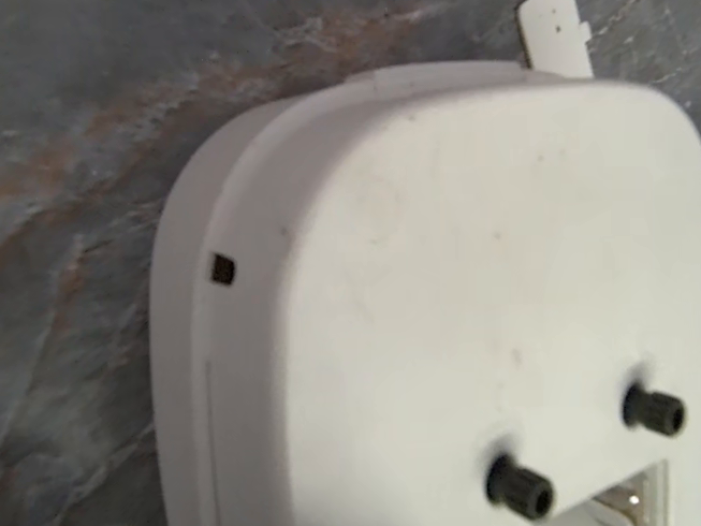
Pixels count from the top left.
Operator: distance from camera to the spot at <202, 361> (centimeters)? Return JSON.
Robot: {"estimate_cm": 9.0}
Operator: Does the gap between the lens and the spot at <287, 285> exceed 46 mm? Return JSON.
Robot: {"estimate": true}
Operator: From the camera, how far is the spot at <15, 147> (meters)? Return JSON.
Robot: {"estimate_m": 0.095}
